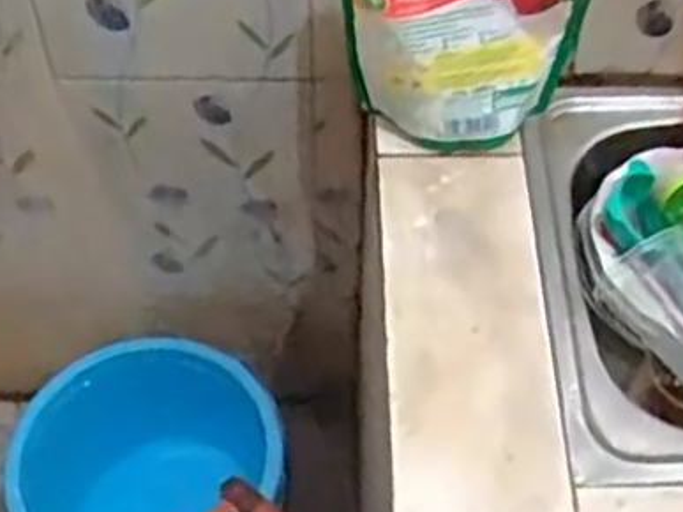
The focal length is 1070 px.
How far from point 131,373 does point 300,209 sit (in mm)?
273

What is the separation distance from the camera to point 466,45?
0.876 metres

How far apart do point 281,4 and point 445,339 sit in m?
0.329

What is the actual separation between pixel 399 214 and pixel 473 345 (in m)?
0.132

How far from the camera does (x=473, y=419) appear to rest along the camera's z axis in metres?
0.803

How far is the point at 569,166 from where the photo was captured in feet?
3.111

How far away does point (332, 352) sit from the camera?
135.5 cm

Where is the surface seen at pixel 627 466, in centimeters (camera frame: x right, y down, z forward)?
(21.0, 15.4, 78.3)

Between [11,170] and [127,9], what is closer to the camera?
[127,9]

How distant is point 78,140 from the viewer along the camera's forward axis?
109.1 cm

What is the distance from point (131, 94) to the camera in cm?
103.6

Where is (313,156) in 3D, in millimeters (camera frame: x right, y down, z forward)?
(-29, -105, 1118)

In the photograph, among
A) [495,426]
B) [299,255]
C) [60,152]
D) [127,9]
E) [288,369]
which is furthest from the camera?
[288,369]

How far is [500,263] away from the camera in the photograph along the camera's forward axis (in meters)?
0.887

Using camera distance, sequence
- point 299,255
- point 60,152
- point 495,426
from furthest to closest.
1. point 299,255
2. point 60,152
3. point 495,426

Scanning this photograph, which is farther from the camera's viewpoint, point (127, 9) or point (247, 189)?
point (247, 189)

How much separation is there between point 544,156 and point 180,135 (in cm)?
37.2

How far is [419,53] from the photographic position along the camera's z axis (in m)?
0.869

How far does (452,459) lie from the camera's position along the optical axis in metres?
0.782

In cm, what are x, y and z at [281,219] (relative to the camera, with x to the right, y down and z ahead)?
(-6.7, -4.1, 119.2)

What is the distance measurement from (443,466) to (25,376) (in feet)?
2.868

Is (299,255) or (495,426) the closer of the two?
(495,426)

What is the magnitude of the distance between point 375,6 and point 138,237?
503 millimetres
